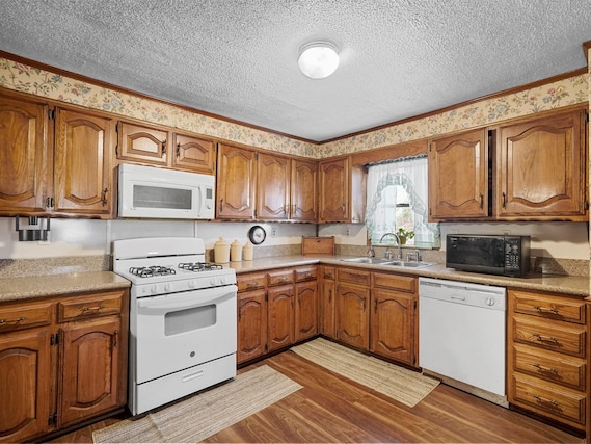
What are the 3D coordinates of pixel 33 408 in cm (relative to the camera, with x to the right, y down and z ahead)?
(-152, 108, 184)

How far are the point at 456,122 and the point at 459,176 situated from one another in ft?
1.70

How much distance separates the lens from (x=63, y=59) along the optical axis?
2137 mm

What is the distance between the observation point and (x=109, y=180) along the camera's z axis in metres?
2.46

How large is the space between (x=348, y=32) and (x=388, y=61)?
46cm

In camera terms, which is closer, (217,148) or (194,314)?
(194,314)

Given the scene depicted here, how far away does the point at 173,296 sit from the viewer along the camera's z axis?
2.27 metres

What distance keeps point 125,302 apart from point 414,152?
2.87 meters

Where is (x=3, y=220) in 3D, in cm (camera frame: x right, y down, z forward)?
(-206, -1, 223)

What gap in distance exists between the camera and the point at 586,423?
1888mm

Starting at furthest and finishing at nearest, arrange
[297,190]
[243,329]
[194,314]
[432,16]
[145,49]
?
[297,190]
[243,329]
[194,314]
[145,49]
[432,16]

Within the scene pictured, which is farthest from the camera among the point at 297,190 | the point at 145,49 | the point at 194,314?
the point at 297,190

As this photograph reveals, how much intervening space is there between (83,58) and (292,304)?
263cm

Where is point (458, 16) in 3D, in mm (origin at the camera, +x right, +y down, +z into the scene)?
(863, -1089, 1685)

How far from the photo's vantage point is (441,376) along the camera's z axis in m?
2.63

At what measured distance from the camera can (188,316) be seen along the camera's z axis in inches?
93.8

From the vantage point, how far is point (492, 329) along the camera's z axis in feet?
7.56

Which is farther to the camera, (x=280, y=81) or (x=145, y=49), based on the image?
(x=280, y=81)

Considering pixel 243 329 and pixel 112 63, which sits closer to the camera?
pixel 112 63

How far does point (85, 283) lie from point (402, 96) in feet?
9.21

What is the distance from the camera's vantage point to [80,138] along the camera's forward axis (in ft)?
7.64

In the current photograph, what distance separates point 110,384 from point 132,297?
573 millimetres

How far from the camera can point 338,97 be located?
2738 millimetres
